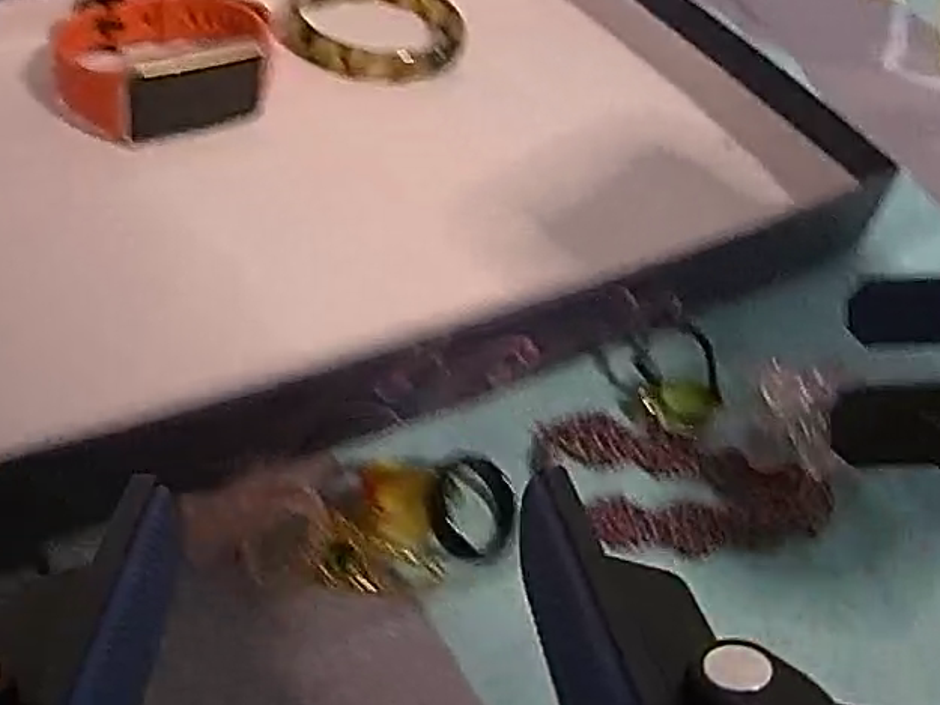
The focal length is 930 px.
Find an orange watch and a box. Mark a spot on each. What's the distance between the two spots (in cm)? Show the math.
Orange watch: pixel (166, 60), depth ≈ 24.3 cm
Box: pixel (32, 311), depth ≈ 20.5 cm
Offset across the image ≈ 7.0 cm
Depth offset = 24.3 - 20.5 = 3.8 cm
Straight-line distance = sqrt(offset across the image^2 + depth offset^2) = sqrt(7.0^2 + 3.8^2) = 8.0 cm
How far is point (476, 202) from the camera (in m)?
0.26
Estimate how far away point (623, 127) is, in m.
0.30
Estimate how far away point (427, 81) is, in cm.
29.7
